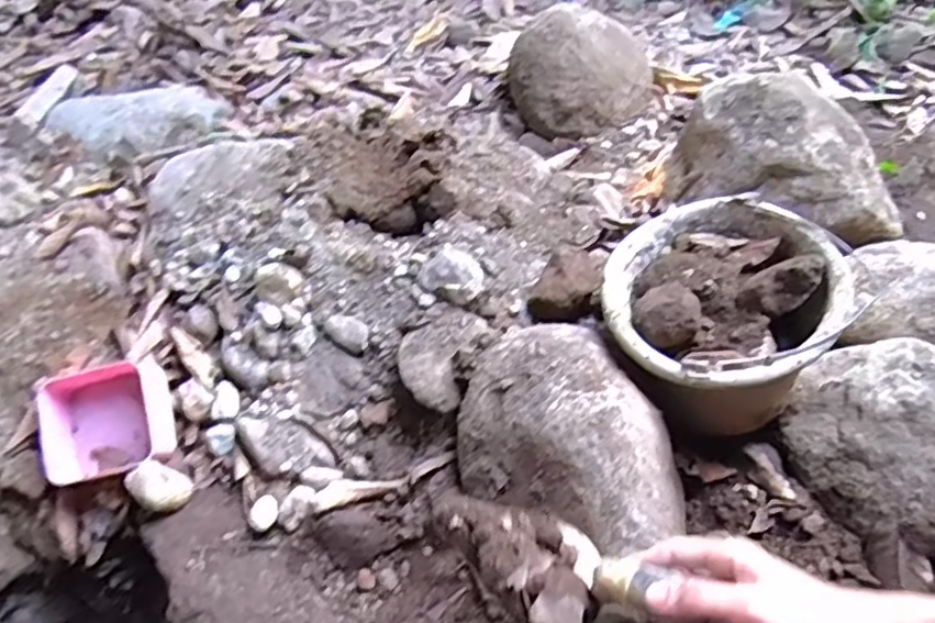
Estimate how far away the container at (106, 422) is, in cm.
74.9
